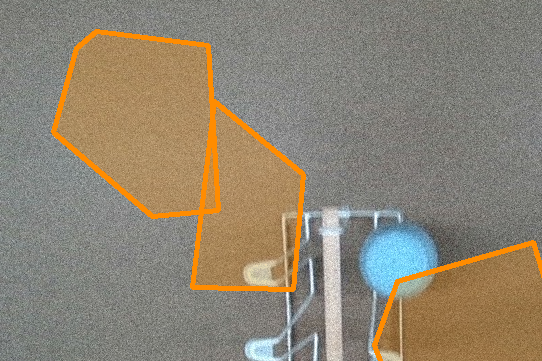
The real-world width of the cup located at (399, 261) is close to 67 mm.
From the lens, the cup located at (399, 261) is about 440 mm away.
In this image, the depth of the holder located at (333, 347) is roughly 433 mm.
